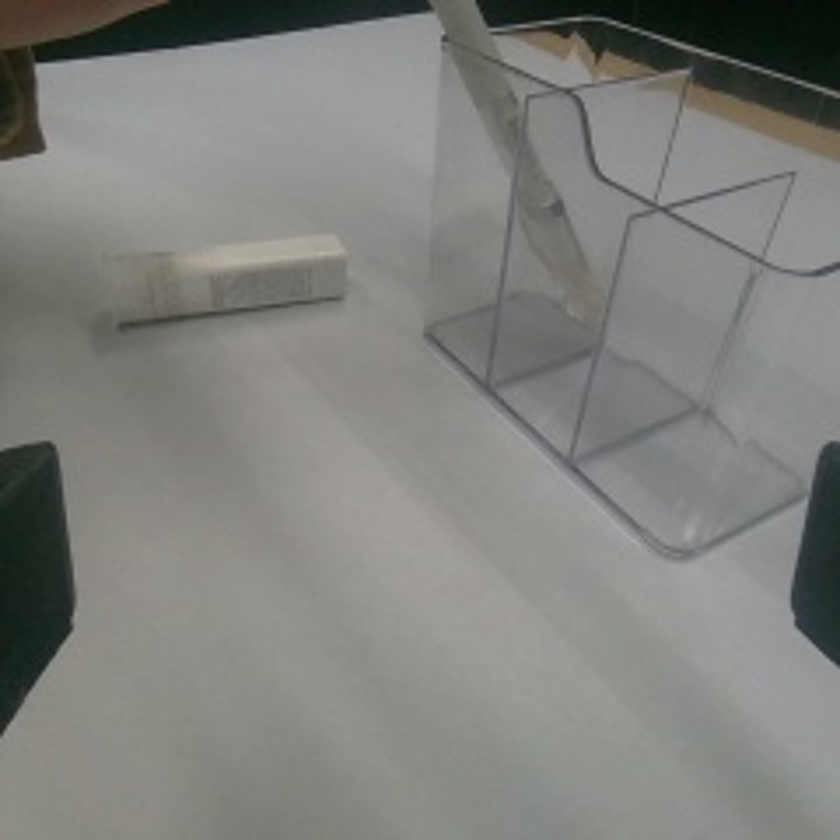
The horizontal direction the organizer located at [733, 264] must move in the image to reach the small white box located at [229, 278] is left.
the depth move for the organizer located at [733, 264] to reach the small white box located at [229, 278], relative to the camera, is farther
